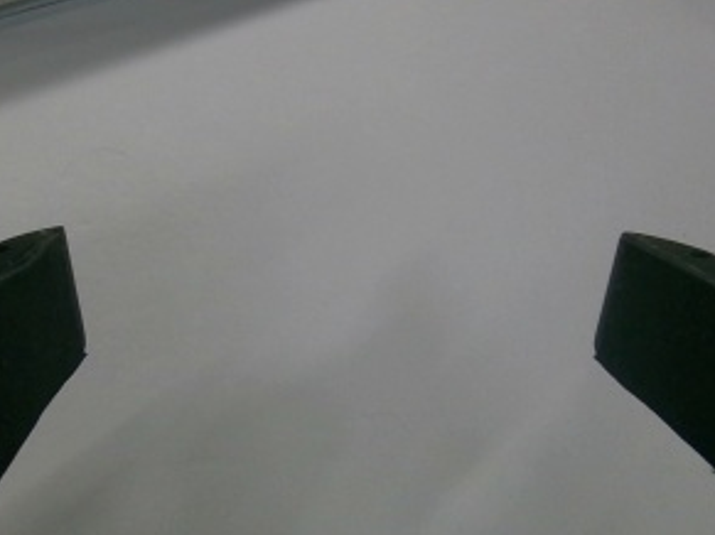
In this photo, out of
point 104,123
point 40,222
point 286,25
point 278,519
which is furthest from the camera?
point 286,25

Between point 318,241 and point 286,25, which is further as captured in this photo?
point 286,25

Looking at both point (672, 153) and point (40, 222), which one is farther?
point (672, 153)

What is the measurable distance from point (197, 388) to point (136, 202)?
62mm

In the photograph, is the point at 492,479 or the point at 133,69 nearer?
the point at 492,479

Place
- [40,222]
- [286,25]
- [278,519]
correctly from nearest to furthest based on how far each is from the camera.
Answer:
1. [278,519]
2. [40,222]
3. [286,25]

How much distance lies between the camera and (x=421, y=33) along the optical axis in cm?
23.9

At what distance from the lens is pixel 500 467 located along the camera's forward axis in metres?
0.14

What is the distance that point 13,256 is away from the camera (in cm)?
7.4

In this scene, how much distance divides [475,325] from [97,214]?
0.12 metres

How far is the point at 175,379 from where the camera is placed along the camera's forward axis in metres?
0.13

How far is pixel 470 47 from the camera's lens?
0.788 feet

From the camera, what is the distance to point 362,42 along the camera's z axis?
225 mm

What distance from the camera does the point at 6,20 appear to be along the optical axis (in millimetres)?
185

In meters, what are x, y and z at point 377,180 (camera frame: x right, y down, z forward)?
(0.006, -0.030, 0.182)

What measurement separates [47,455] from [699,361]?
0.407 feet

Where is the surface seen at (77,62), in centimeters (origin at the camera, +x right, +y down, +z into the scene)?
(-10.1, -7.4, 18.2)

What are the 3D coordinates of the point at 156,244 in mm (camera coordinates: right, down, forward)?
(-58, -7, 148)

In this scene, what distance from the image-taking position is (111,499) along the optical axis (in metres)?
0.11

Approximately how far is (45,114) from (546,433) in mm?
180

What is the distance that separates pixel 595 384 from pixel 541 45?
16.7cm

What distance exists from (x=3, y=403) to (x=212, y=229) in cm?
9.4

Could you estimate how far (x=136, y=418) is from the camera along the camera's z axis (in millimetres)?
121
